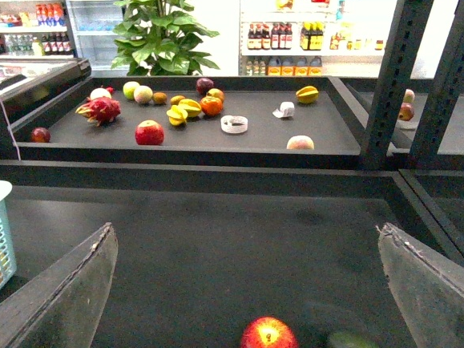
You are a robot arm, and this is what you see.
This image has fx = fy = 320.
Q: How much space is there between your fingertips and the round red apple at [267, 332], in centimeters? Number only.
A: 40.9
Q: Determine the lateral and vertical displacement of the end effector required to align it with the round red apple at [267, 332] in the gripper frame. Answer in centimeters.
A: right 6.4 and down 35.9
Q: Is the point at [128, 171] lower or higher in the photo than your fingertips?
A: higher
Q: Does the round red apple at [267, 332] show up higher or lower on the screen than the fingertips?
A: lower
